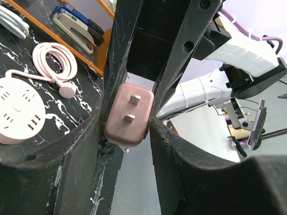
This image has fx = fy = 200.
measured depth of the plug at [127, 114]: 139 mm.
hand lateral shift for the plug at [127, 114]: Right 3 mm.
